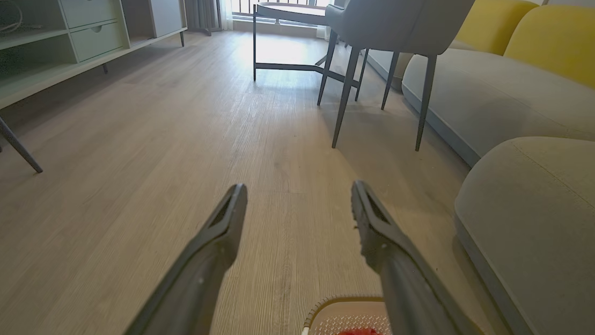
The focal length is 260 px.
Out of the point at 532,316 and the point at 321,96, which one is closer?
the point at 532,316

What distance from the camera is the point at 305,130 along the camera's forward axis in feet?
4.174

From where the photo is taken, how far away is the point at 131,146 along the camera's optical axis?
106.1 cm

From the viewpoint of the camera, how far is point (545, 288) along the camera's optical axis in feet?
1.419

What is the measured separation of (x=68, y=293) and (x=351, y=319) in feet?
1.991

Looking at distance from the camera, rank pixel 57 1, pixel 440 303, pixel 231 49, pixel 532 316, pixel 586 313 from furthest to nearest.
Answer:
pixel 231 49 > pixel 57 1 > pixel 532 316 > pixel 586 313 > pixel 440 303

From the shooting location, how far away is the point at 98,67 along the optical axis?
1.865m

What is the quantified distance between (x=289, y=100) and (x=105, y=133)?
932mm

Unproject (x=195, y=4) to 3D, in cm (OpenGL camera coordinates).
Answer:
(-129.7, 206.8, -320.7)

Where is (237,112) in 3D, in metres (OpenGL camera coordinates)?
(-0.318, 0.296, -1.392)

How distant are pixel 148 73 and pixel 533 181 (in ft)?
6.964

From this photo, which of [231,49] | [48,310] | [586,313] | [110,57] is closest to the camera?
[586,313]

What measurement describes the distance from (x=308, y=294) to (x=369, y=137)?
2.795 ft

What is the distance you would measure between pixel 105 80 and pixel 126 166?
3.602 feet

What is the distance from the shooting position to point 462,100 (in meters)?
1.091

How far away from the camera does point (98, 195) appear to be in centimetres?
82.6

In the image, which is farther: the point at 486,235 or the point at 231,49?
the point at 231,49

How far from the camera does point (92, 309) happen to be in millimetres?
551

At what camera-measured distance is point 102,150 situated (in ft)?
3.380

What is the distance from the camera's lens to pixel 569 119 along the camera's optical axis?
0.700 m

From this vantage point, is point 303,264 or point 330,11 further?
point 330,11

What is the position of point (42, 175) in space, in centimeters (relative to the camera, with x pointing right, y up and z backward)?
(-87.1, -2.7, -88.6)

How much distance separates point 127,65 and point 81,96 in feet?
2.099
